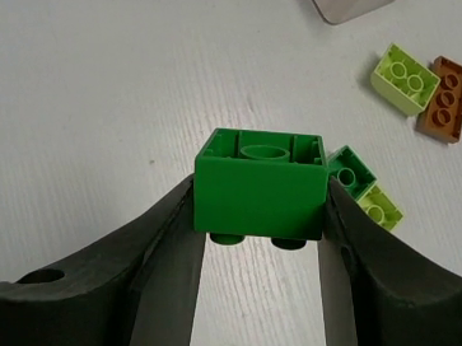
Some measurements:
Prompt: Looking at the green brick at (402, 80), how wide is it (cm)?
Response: 4.7

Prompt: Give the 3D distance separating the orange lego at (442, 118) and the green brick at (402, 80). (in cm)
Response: 4.6

